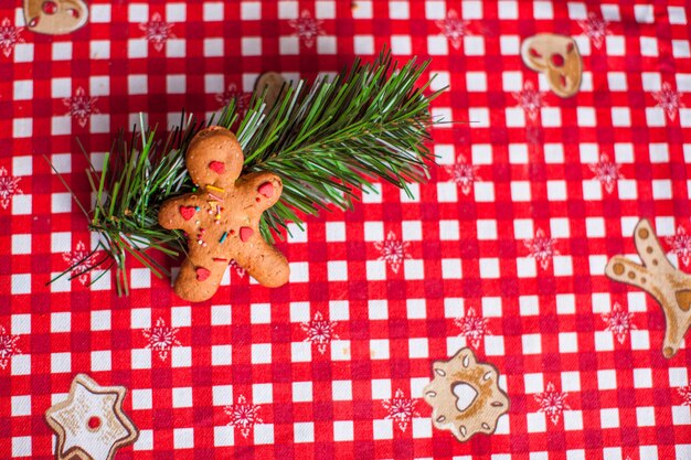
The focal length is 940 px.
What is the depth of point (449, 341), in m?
0.57
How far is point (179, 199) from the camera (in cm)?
50.5
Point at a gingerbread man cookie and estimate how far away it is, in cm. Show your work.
Position in the image: (222, 217)
Edges: (218, 127), (218, 288)
Span in the image = 288 − 127 = 161 px
Physical span ≈ 8.7 cm
Distance from the camera = focal length × physical span / span in the image = 940 × 8.7 / 161 = 50.8 cm
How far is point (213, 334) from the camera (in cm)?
56.3
